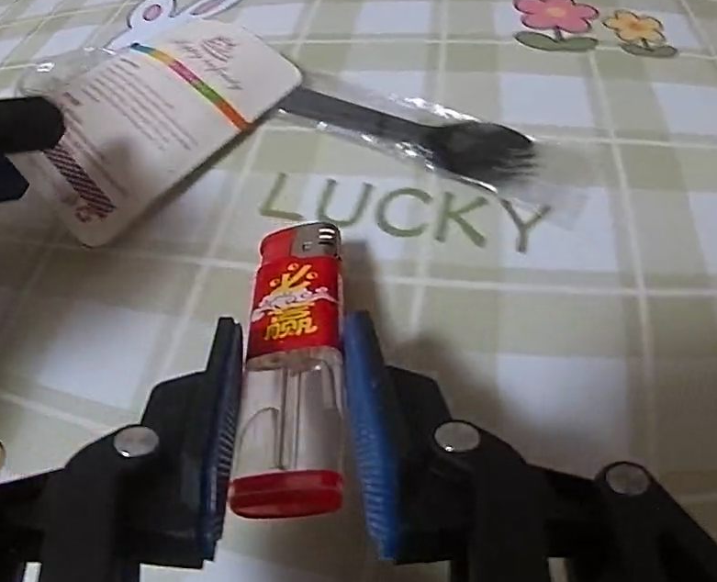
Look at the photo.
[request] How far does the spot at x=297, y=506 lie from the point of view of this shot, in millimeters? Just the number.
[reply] 110
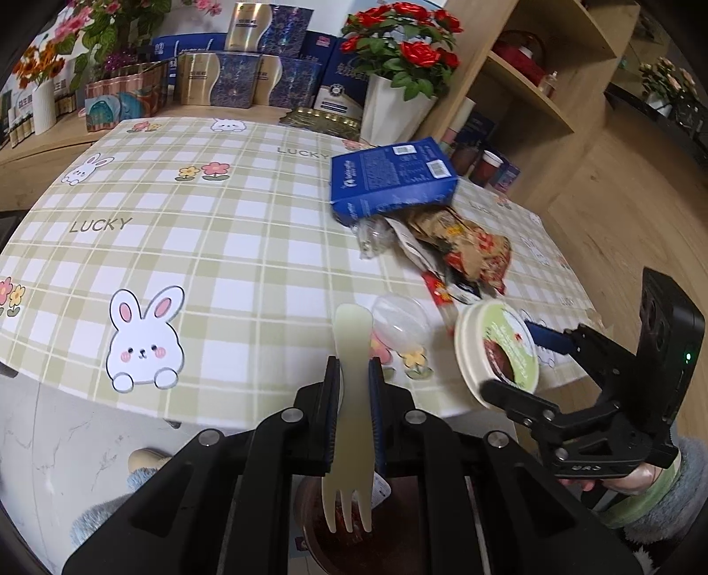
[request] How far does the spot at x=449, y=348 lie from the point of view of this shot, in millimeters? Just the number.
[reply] 268
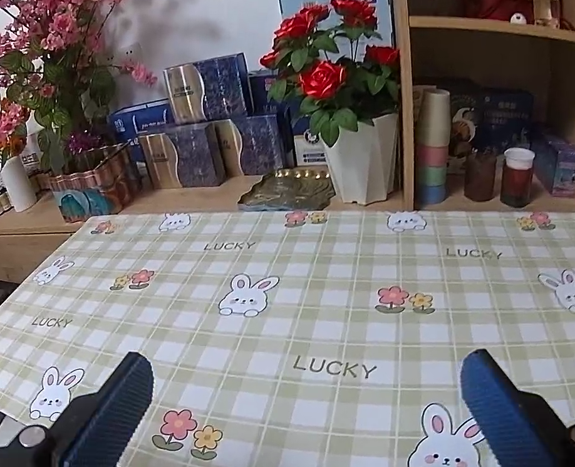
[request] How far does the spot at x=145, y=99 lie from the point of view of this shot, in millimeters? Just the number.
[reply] 1169
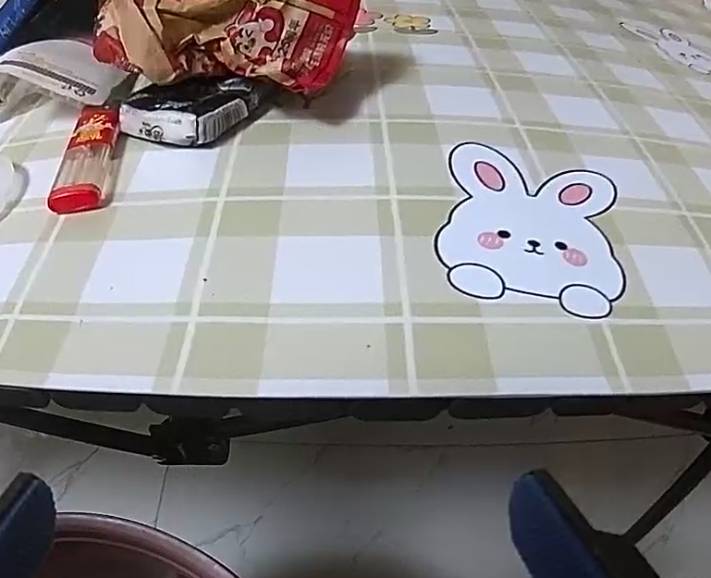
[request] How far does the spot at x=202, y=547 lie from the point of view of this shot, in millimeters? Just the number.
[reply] 587
